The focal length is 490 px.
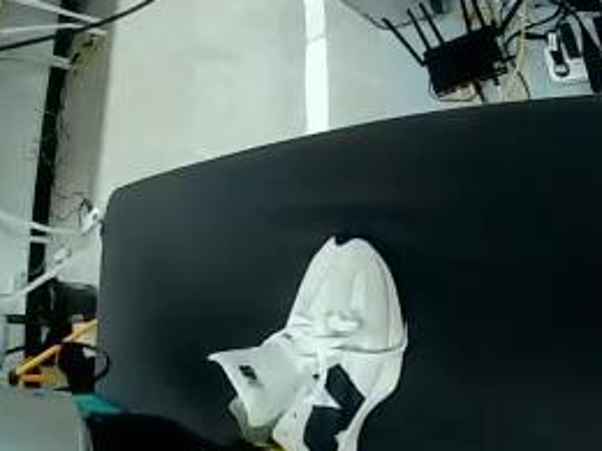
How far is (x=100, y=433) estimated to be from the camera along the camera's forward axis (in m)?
0.280

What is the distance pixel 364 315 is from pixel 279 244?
17.9cm

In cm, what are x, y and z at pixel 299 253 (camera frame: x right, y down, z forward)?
(-0.1, 3.0, 54.4)

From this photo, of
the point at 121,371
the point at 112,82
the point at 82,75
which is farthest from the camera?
the point at 82,75

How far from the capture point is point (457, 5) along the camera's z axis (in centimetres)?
113.7

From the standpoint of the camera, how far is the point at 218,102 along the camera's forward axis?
1.997 m

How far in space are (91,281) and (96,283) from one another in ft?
0.184

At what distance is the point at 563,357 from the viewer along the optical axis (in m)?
0.340

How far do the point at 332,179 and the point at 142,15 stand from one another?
254.7 centimetres

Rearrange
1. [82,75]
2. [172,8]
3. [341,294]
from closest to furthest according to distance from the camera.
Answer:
[341,294] < [172,8] < [82,75]

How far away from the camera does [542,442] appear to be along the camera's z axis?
13.15 inches

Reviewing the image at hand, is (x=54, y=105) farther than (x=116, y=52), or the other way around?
(x=54, y=105)

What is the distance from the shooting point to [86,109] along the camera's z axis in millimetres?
2939

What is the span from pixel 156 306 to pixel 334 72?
1.125 m

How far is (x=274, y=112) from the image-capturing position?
1.761m

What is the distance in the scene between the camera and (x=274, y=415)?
15.66 inches

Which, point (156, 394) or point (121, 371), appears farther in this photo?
point (121, 371)

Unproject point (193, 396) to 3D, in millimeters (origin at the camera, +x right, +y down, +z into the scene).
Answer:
(-144, 236, 633)

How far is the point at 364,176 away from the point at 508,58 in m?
0.780

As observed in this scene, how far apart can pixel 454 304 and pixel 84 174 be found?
9.352ft

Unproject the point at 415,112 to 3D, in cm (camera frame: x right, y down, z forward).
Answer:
(31.8, -30.7, 127.2)

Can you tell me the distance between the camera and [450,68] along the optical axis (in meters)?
1.130

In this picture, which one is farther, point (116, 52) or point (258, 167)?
point (116, 52)
